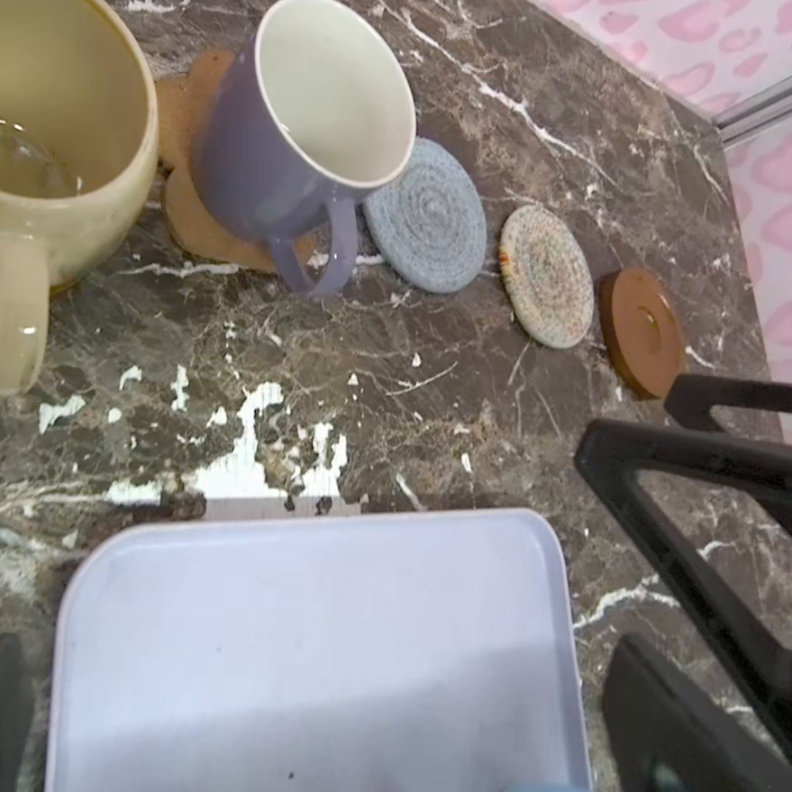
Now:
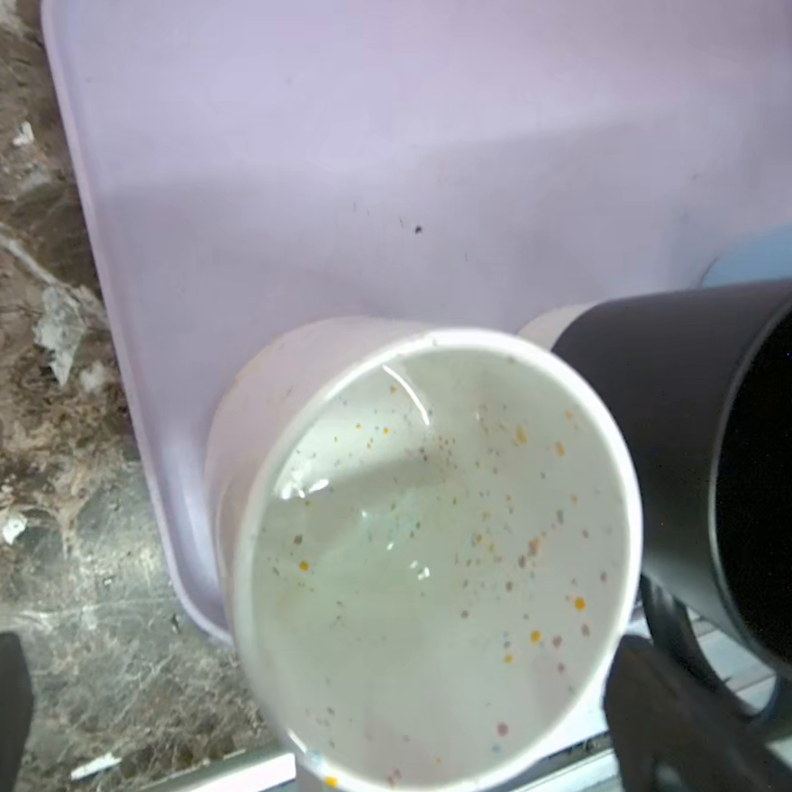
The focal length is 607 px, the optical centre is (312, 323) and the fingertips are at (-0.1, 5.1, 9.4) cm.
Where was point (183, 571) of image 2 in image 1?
out of view
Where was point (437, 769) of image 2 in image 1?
out of view
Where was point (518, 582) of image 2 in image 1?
out of view
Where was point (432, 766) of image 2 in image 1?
out of view
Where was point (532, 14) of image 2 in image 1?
[387, 605]
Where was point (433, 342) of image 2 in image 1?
out of view
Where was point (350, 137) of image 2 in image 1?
[256, 695]
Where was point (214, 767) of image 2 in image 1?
out of view
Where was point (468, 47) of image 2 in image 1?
[344, 627]
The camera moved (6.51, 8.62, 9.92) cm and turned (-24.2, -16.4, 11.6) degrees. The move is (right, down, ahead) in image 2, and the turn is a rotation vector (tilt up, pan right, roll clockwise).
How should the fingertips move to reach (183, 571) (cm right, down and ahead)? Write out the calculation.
Match in image 1: out of view, so can't triangulate
Depth: about 19.4 cm
Right of the camera: about -4.1 cm
Down from the camera: about 7.4 cm
Offset = (right, down, depth) - fingertips = (-4.1, 7.4, 19.4) - (-0.1, 5.1, 9.4) = (-4.0, 2.3, 10.0) cm
If I closed now, would that point be between the fingertips? no
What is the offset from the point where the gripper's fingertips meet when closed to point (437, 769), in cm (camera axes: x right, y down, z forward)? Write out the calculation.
Match in image 1: out of view, so can't triangulate
Depth: about 12.4 cm
Right of the camera: about 2.6 cm
Down from the camera: about 8.6 cm
Offset = (right, down, depth) - fingertips = (2.6, 8.6, 12.4) - (-0.1, 5.1, 9.4) = (2.7, 3.5, 3.0) cm
If I closed now, would that point be between the fingertips? no
